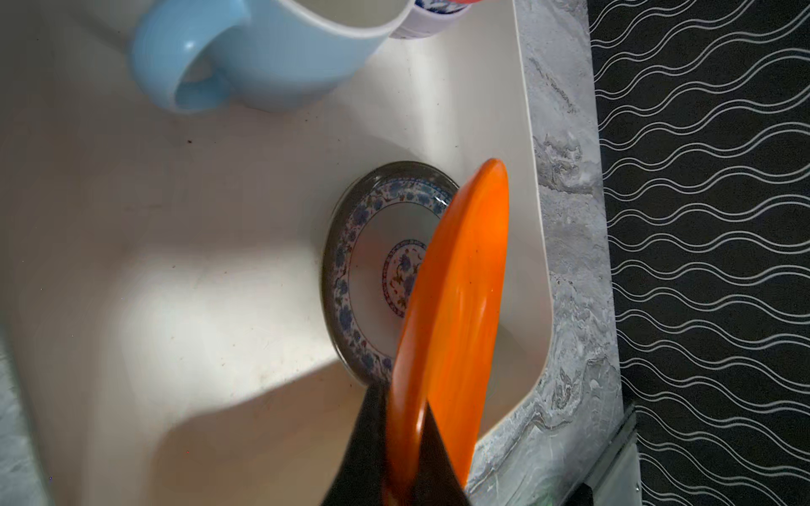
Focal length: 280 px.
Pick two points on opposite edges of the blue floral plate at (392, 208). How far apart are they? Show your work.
Real size ≈ 12.8 cm
Edge pixels: (340, 357), (409, 161)
Size in pixels = √((409 - 340)² + (357 - 161)²) = 208 px
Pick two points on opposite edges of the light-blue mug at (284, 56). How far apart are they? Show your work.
Real size ≈ 7.5 cm
Edge pixels: (130, 56), (368, 56)
Size in pixels = 368 - 130 = 238 px
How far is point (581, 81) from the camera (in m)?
0.43
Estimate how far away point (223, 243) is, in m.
0.16
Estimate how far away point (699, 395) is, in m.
0.44
